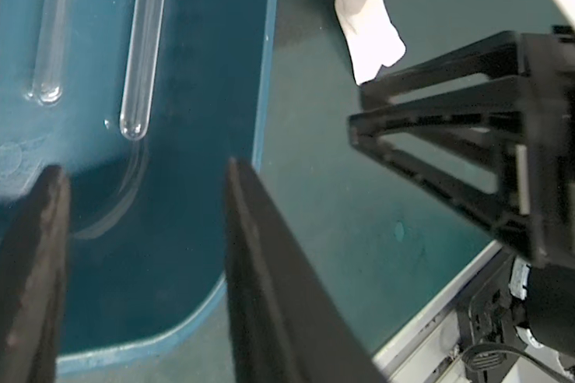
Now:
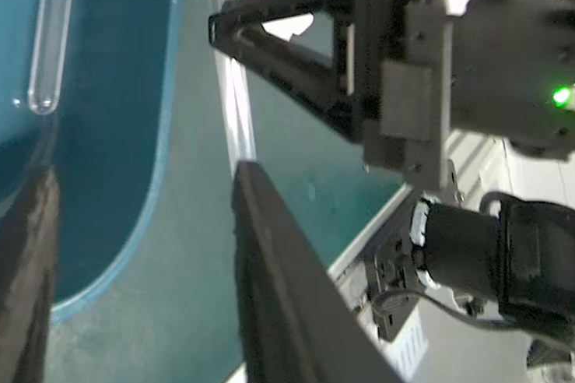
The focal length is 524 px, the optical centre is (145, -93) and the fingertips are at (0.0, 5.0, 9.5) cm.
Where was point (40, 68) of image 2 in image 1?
[131, 94]
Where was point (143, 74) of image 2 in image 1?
[234, 111]
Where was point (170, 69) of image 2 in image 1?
[262, 107]
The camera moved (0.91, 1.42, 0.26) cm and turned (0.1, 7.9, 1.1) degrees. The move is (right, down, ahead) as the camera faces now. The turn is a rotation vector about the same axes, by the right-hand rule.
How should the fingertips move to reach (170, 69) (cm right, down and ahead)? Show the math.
In image 1: (262, 107)
Lens distortion: small
Without the rotation = (262, 107) rotated by (-0.1, -7.9, -1.1) degrees = (192, 102)
Disparity in y = 102 - 69 = 33 px
Pixels from centre = 102 - (-93) = 195 px
Depth = (focal length * move down - pixels from centre * move ahead) / disparity = (524 * 1.42 - 195 * 0.26) / 33 = (744.08 - 50.7) / 33 = 693.38 / 33 = 21.0 cm
Right of the camera ~ 1.0 cm
Down from the camera ~ 6.1 cm
From the fingertips = (right, down, depth) - fingertips = (1.0, 6.1, 21.0) - (0.0, 5.0, 9.5) = (1.0, 1.1, 11.5) cm
Would the fingertips close on that exact spot? no
